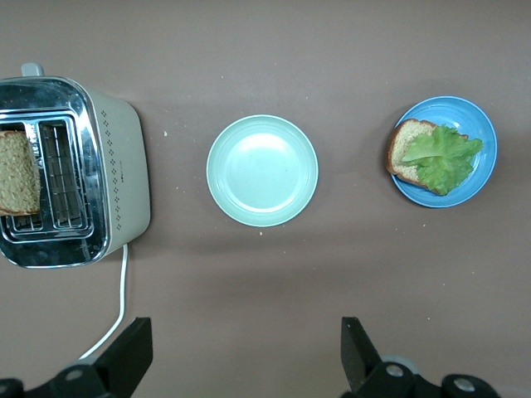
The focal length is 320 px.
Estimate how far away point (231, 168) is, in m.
0.58
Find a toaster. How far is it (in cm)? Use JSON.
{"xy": [84, 133], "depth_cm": 40.3}
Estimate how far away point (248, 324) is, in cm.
63.5
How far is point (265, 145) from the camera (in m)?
0.58
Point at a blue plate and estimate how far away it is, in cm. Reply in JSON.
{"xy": [456, 112], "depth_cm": 57.4}
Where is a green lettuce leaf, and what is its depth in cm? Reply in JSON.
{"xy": [441, 155], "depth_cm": 53.5}
